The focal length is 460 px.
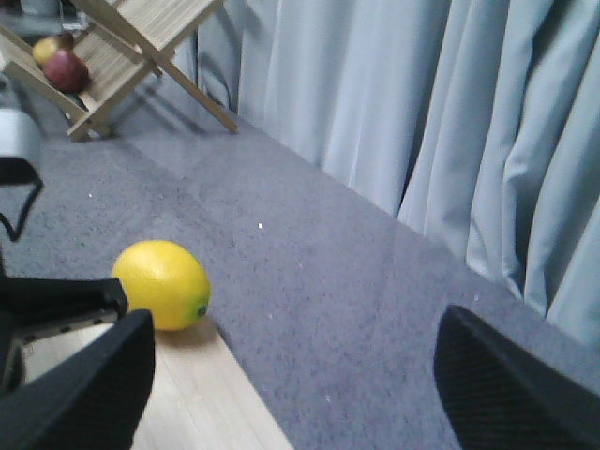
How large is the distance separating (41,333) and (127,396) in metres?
0.148

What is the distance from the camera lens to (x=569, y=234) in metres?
0.462

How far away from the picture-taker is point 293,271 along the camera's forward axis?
0.506 meters

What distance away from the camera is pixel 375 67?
2.123 feet

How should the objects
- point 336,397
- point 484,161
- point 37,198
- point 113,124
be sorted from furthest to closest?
point 113,124, point 37,198, point 484,161, point 336,397

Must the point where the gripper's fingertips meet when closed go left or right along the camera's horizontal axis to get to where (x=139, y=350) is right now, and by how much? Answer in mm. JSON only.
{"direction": "left", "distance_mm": 36}

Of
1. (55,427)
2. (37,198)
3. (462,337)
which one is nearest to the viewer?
(55,427)

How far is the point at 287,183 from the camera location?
722mm

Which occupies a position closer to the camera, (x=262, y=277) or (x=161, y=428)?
(x=161, y=428)

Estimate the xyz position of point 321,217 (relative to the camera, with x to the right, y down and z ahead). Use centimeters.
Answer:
(2.5, 0.2, 63.2)

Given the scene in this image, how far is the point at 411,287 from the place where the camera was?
0.511m

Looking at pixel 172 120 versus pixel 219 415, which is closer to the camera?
pixel 219 415

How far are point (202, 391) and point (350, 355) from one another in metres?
0.135

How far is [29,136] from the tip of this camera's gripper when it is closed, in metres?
0.144

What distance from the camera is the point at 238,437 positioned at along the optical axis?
0.985ft

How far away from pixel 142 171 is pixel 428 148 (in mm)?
415

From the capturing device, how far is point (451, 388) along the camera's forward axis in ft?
0.351

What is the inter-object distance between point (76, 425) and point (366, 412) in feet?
1.032

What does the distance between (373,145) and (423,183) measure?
0.107 metres

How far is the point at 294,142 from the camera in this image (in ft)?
2.775

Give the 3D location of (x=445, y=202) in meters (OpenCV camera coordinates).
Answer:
(0.179, -0.016, 0.577)

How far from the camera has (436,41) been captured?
1.923ft

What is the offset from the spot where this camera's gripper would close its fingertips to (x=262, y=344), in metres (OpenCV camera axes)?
(-0.037, 0.080, 0.283)

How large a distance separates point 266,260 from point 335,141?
316mm

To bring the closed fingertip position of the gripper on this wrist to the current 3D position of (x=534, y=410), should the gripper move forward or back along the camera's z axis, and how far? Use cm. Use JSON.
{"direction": "back", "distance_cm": 4.4}

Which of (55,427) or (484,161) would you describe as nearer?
(55,427)

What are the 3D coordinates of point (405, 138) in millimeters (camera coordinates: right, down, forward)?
(141, -107, 634)
